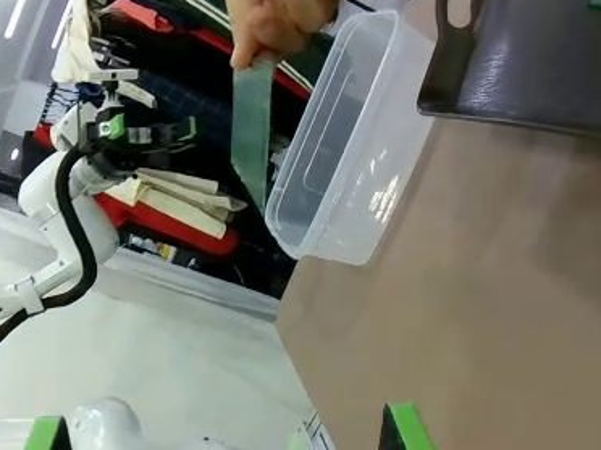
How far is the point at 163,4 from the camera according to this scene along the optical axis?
5.632 feet

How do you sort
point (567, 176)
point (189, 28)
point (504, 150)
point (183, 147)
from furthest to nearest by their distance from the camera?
point (189, 28) > point (183, 147) > point (504, 150) > point (567, 176)

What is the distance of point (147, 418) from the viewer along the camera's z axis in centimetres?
192.6

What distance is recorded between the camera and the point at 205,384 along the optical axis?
195.7 centimetres

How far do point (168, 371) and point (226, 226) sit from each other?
1.818 ft

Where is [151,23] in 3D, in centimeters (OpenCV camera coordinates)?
(-44.7, -63.2, 169.6)

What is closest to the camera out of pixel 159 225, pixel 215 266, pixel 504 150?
pixel 504 150

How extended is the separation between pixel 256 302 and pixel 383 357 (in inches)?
65.48

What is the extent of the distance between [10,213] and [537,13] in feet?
6.866

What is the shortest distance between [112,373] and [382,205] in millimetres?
1461

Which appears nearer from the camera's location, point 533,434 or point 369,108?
point 533,434

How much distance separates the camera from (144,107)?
1.815 metres

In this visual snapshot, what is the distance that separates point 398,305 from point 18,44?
5.731 m

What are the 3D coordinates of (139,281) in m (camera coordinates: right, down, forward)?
(-0.567, 0.199, 2.005)

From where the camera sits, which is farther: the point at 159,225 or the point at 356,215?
the point at 159,225

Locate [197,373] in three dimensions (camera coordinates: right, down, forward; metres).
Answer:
(-0.347, 0.512, 1.942)

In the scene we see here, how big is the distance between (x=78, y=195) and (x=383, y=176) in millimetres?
444

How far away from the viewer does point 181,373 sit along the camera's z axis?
6.318 feet

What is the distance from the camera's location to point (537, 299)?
453mm

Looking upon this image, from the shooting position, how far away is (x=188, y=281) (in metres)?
2.170

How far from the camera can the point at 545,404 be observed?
0.401 metres

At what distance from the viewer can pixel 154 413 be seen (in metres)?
1.927

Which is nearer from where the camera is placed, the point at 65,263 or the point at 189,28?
the point at 65,263
